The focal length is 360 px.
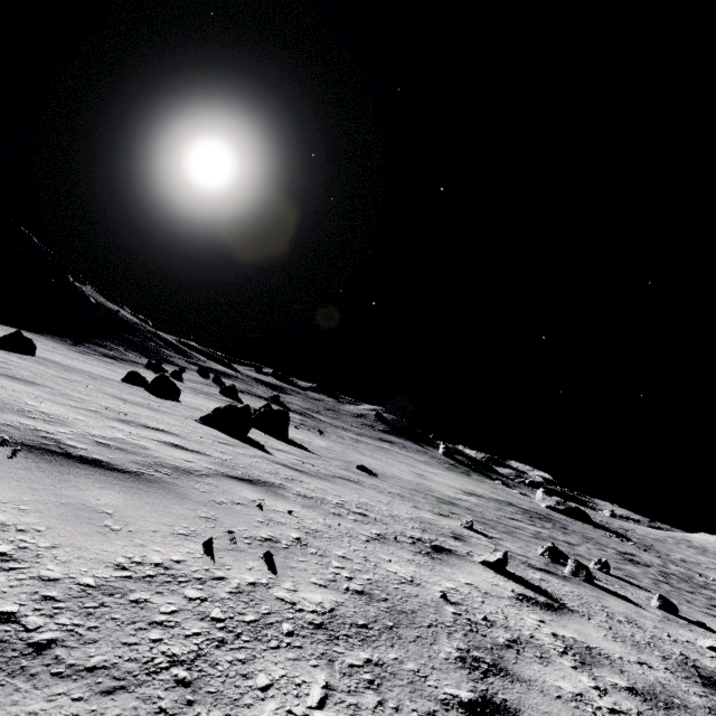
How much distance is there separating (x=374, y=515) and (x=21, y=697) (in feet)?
13.3

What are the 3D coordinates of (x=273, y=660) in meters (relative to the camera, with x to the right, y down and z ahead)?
(-0.28, 1.01, 1.20)

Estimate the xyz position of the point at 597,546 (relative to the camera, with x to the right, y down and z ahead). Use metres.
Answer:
(13.21, 10.37, 19.70)

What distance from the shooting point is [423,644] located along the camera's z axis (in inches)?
64.8

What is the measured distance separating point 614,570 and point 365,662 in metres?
12.4

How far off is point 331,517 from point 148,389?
44.4 feet

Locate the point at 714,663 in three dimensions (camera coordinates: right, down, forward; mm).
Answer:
(3175, 2726, 3189)

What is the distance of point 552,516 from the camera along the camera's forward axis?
32.3 metres

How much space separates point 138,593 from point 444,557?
10.0 ft

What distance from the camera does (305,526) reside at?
9.51 feet

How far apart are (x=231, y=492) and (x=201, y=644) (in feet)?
6.74

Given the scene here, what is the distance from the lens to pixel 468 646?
5.87 feet

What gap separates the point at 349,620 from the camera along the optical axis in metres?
1.64

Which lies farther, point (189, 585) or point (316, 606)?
point (316, 606)

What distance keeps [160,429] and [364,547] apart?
3863 millimetres

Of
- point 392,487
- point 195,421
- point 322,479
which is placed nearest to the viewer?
point 322,479

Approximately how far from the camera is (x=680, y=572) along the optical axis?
23328 mm

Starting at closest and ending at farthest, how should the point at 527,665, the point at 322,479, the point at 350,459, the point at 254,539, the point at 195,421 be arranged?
the point at 527,665 < the point at 254,539 < the point at 322,479 < the point at 195,421 < the point at 350,459

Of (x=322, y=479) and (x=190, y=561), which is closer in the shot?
(x=190, y=561)

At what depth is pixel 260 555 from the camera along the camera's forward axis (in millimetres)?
2004

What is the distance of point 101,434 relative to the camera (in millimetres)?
3537

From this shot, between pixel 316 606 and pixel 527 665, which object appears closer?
pixel 316 606

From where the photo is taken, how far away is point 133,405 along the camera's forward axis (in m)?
7.21
